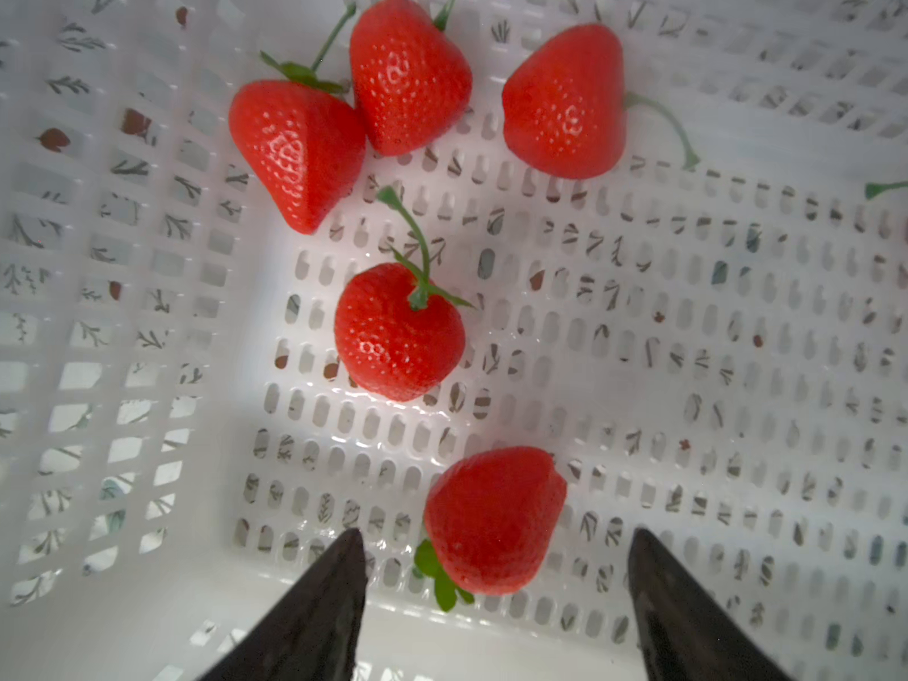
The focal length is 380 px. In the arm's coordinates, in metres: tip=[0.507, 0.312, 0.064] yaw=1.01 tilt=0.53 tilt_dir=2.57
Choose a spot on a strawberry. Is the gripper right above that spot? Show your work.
Strawberry: at (411, 69)
Spot straight below the gripper: (503, 532)
Gap right in the image ≈ -0.028 m
Gap up in the image ≈ 0.123 m
Image right, in the arm's axes = (cos(yaw), sin(yaw)) = (cos(1.01), sin(1.01)) = (0.532, 0.847)
Image up, in the arm's axes = (-sin(yaw), cos(yaw)) = (-0.847, 0.532)
Move = gap right × image right + gap up × image up = -0.028 × (0.532, 0.847) + 0.123 × (-0.847, 0.532) = (-0.119, 0.042) m
New position = tip + move = (0.507, 0.312) + (-0.119, 0.042) = (0.388, 0.354) m
Distance to move = √((-0.119)² + 0.042²) = 0.126 m
Lined up (within 0.02 m)? 0.126 ≥ 0.02, so no
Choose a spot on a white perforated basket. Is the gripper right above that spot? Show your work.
White perforated basket: at (728, 332)
Spot straight below the gripper: (503, 532)
Gap right in the image ≈ 0.082 m
Gap up in the image ≈ 0.055 m
Image right, in the arm's axes = (cos(yaw), sin(yaw)) = (cos(1.01), sin(1.01)) = (0.532, 0.847)
Image up, in the arm's axes = (-sin(yaw), cos(yaw)) = (-0.847, 0.532)
Move = gap right × image right + gap up × image up = 0.082 × (0.532, 0.847) + 0.055 × (-0.847, 0.532) = (-0.003, 0.099) m
New position = tip + move = (0.507, 0.312) + (-0.003, 0.099) = (0.504, 0.411) m
Distance to move = √((-0.003)² + 0.099²) = 0.099 m
Lined up (within 0.02 m)? 0.099 ≥ 0.02, so no
